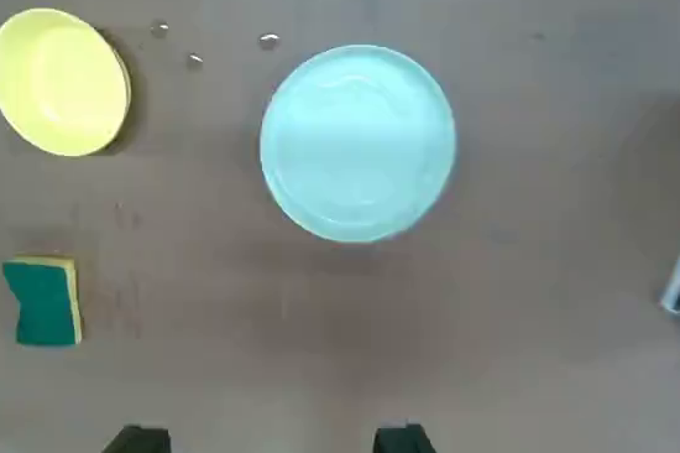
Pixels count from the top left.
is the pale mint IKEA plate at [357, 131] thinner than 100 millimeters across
no
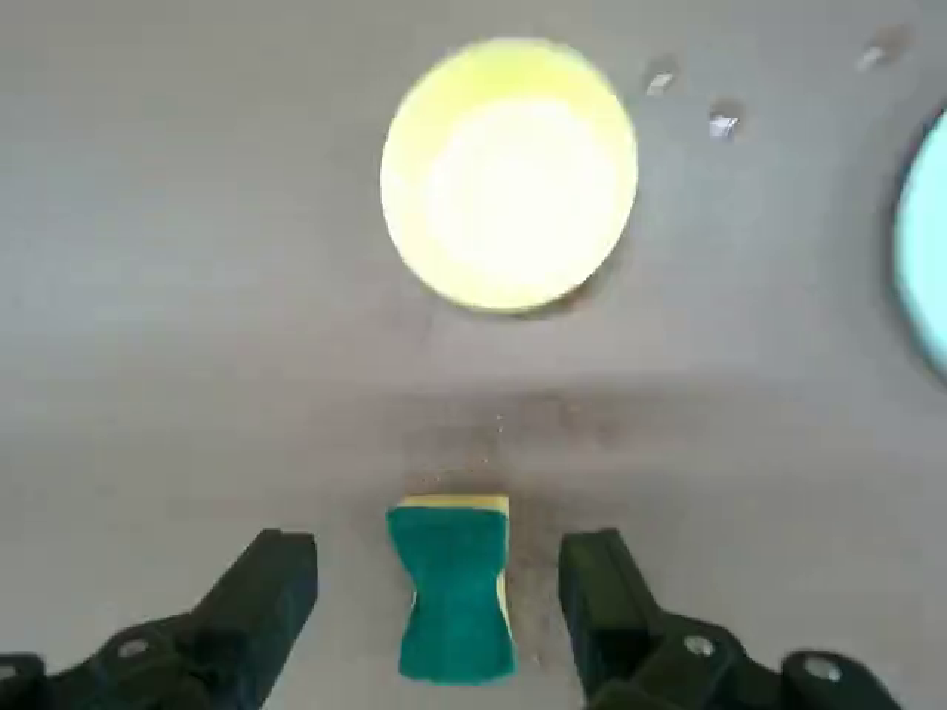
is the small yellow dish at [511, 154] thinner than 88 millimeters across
no
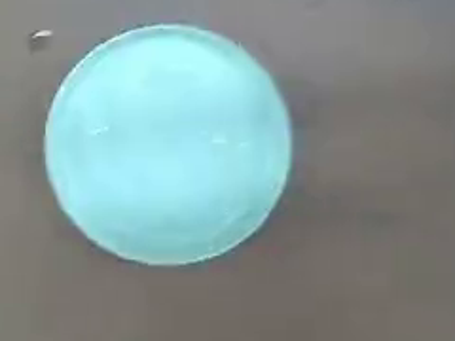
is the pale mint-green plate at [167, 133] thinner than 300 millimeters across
yes
